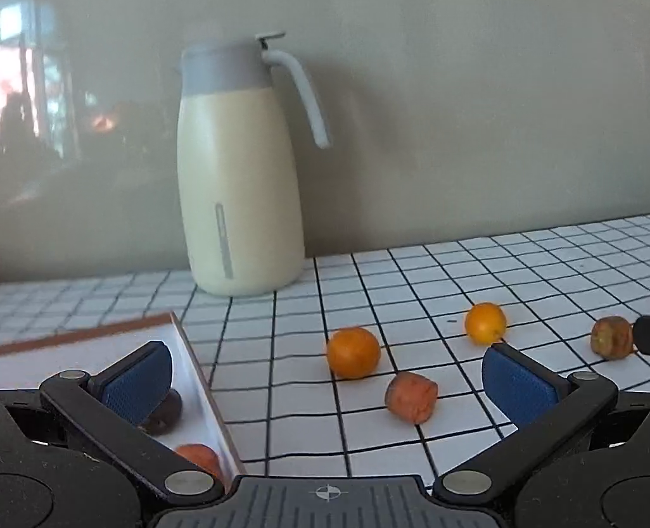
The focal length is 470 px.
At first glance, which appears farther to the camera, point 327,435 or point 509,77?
point 509,77

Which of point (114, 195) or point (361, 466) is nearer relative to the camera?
point (361, 466)

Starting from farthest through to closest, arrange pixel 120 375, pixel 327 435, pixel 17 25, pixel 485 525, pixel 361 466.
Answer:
1. pixel 17 25
2. pixel 327 435
3. pixel 361 466
4. pixel 120 375
5. pixel 485 525

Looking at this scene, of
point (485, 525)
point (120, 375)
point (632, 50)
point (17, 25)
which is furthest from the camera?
point (632, 50)

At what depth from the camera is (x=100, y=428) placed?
0.075m

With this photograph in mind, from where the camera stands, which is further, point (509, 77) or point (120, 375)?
point (509, 77)

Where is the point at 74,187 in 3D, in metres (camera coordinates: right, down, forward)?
(-0.353, -0.103, 0.596)

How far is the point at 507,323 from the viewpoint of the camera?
39.4cm

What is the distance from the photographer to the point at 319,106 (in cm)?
47.2

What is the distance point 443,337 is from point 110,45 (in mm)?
545

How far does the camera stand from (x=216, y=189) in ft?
1.532

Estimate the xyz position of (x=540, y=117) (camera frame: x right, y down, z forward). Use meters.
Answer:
(0.309, -0.206, 0.607)

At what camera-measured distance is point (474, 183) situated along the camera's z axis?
63.0 cm

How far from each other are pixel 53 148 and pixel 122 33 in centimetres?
18.8

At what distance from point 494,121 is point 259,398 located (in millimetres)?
489

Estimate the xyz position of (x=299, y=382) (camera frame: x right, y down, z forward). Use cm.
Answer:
(-1.9, 8.9, 34.9)

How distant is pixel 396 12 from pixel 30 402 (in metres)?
0.609

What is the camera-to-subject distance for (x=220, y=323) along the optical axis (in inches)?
17.78

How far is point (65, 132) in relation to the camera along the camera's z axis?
572 mm

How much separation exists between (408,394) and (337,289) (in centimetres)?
23.4

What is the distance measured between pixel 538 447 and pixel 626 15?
78.2 cm

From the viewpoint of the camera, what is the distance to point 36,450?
6.3cm

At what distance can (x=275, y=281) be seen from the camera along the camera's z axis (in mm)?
509
